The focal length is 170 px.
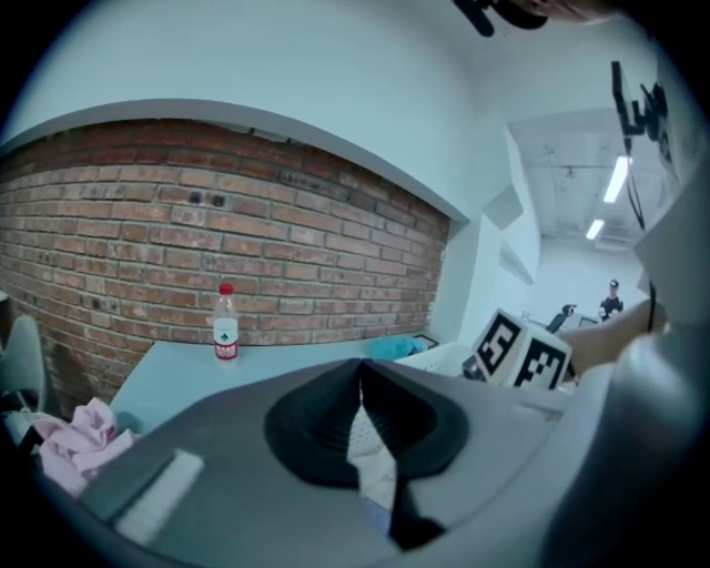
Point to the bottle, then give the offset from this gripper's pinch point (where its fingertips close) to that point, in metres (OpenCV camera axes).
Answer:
(224,325), offset (-0.328, 0.064, 0.224)

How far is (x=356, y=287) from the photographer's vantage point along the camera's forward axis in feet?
2.136

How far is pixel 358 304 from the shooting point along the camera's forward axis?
66.9cm

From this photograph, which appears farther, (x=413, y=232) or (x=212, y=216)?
(x=413, y=232)

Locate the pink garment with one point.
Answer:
(71, 438)

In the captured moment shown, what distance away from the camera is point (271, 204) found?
45.0cm

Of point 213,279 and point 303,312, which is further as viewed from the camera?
point 303,312

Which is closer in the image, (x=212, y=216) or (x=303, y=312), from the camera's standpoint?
(x=212, y=216)

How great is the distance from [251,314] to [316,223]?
0.363 meters

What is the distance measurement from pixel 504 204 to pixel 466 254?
0.373m

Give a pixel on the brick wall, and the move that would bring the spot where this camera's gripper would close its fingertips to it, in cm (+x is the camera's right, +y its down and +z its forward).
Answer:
(223, 256), offset (-39.3, -11.2, 29.7)

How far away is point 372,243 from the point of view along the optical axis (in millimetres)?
653

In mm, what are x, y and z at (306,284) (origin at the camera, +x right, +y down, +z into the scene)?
(-170, 25, 550)

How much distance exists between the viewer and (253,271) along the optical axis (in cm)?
45.7

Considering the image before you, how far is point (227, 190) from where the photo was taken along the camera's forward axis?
378 mm

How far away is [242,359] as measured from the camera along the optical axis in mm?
406

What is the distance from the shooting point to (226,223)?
39.6 cm

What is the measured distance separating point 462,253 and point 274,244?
905 mm

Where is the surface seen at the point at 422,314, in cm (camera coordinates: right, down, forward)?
(36.9, 21.2, 90.1)

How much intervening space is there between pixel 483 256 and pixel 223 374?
1.206m
